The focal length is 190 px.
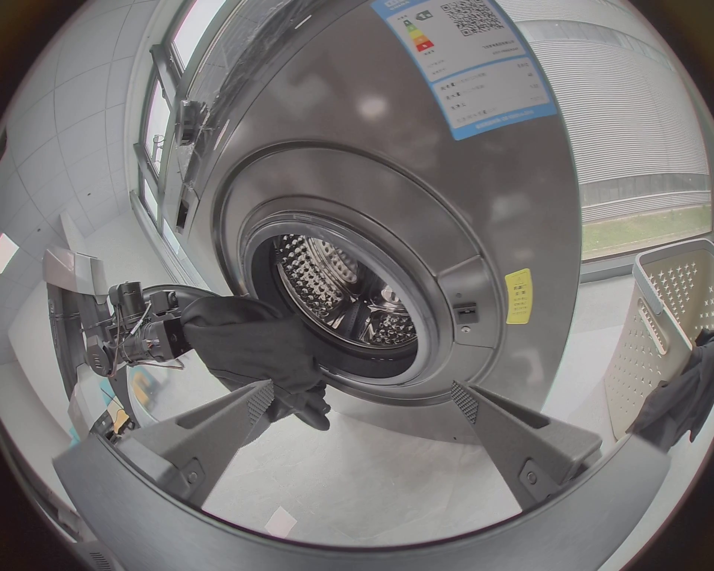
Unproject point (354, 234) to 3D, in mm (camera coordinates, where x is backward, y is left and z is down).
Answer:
(-166, 2, -44)

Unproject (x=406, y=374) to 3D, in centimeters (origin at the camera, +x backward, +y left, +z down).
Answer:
(-26.7, -7.2, 13.2)

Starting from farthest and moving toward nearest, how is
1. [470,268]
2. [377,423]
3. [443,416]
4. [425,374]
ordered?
1. [377,423]
2. [443,416]
3. [425,374]
4. [470,268]

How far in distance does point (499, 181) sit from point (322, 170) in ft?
0.416

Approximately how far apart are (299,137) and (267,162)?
0.155 feet

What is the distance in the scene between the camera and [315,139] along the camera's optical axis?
0.398 ft

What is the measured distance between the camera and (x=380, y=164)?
118 millimetres

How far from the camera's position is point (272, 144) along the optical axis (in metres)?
0.135

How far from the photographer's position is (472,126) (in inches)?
3.14

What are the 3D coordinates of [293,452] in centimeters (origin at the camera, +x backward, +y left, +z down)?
(-54.8, 23.4, 61.3)

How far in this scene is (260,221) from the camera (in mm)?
207

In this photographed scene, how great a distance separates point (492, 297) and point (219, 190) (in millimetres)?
319

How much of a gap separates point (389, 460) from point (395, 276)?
560 millimetres

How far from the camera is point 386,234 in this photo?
0.517ft

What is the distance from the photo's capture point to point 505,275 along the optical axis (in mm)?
122

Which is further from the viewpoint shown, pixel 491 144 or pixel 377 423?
pixel 377 423

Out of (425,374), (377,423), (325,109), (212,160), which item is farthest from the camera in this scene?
(377,423)

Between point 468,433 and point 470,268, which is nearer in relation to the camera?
point 470,268

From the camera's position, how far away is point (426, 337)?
20.2 cm

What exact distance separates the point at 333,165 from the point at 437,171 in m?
0.078

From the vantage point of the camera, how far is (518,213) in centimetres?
9.5

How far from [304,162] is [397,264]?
0.118 m

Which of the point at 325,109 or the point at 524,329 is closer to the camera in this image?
the point at 325,109
